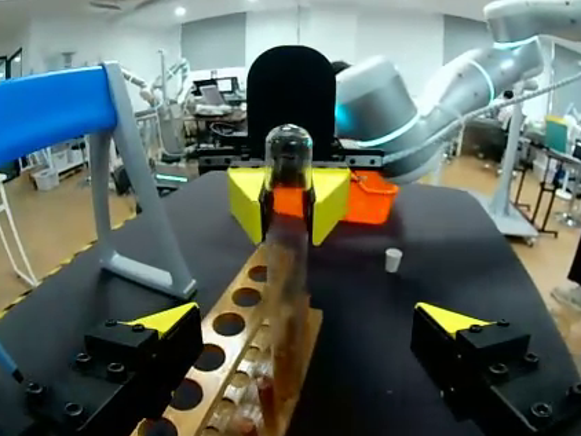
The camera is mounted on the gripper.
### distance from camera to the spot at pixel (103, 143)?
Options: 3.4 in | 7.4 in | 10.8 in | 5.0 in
10.8 in

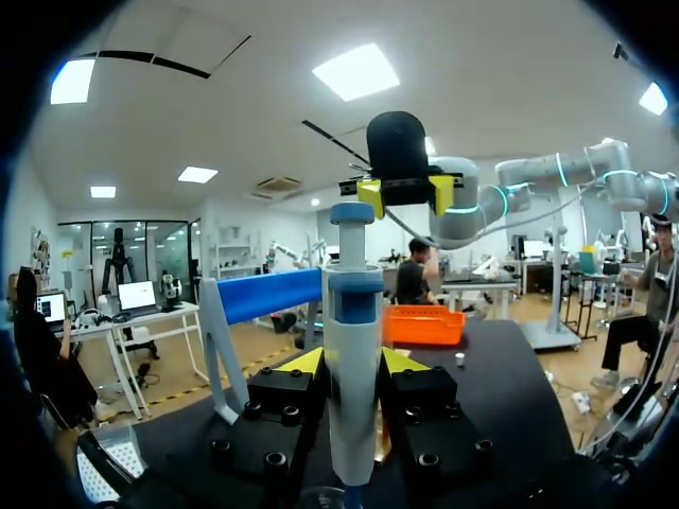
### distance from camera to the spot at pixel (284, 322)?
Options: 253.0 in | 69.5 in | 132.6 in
69.5 in

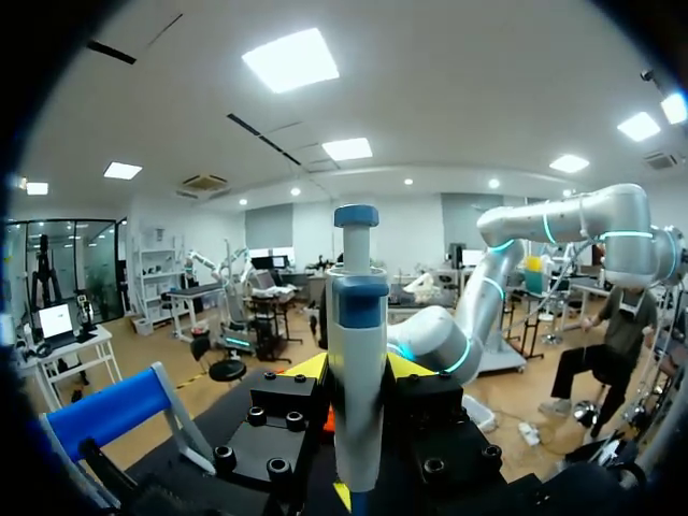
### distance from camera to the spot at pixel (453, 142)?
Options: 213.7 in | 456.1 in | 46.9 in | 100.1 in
100.1 in

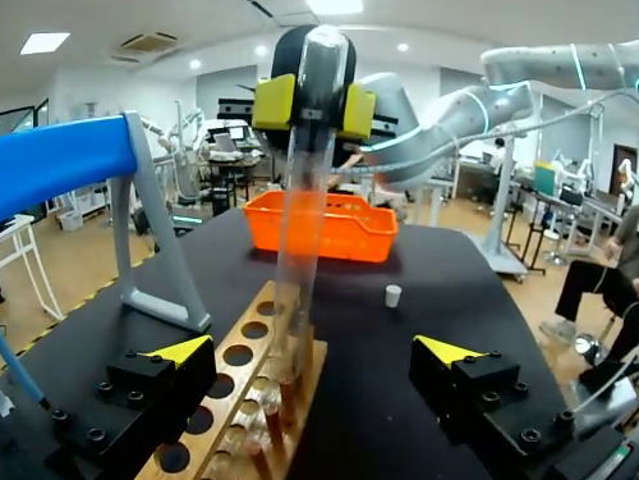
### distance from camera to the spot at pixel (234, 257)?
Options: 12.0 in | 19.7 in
19.7 in

